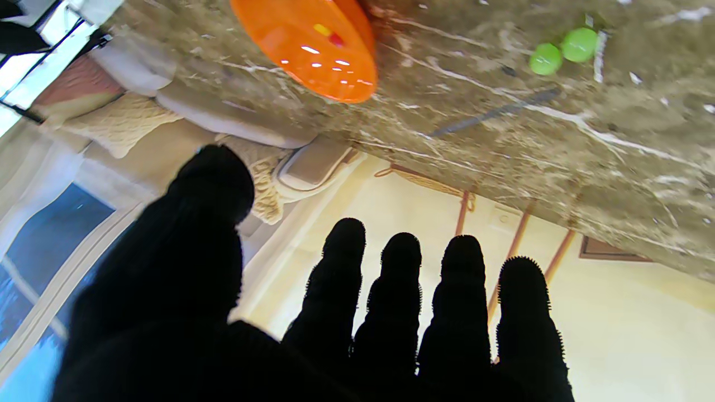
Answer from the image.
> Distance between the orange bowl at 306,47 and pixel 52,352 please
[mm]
Around 648 millimetres
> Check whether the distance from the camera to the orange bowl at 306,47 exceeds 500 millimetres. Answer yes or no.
No
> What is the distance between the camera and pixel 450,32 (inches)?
Around 9.4 inches
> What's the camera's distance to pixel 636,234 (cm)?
Around 36.9 centimetres
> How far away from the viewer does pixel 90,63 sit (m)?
Around 0.777 metres
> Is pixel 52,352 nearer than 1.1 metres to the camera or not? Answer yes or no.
Yes
